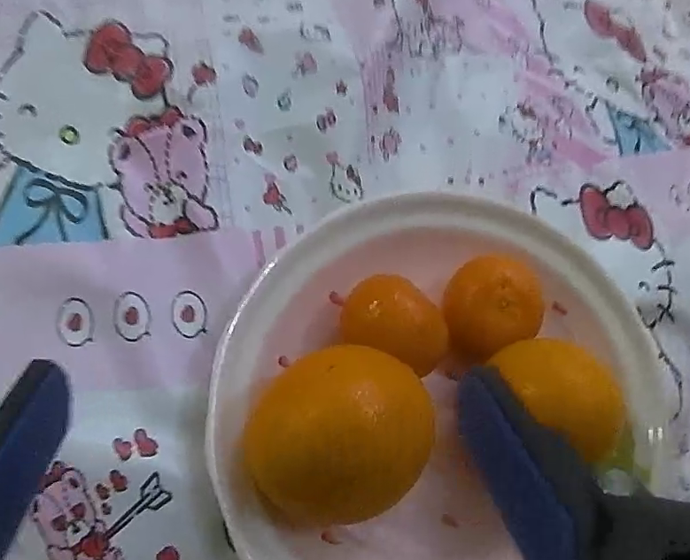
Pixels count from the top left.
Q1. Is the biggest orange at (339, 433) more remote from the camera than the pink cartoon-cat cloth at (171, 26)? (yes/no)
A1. No.

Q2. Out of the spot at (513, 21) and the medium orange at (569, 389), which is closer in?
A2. medium orange at (569, 389)

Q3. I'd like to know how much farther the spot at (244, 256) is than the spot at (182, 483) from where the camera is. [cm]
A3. 4.1

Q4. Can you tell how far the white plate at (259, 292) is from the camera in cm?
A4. 20.2

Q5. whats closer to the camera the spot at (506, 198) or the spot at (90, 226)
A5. spot at (90, 226)

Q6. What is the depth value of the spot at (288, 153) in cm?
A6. 23.8

